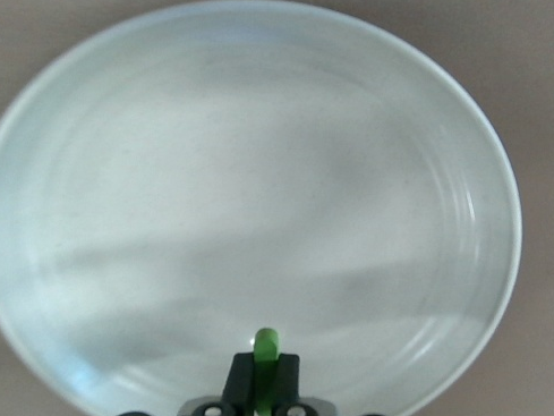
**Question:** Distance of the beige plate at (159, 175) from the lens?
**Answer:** 16.7 centimetres

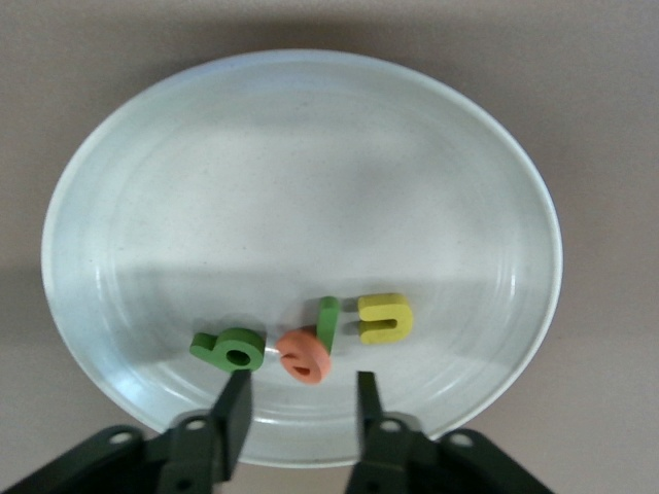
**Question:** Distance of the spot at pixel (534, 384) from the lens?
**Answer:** 21.9 centimetres

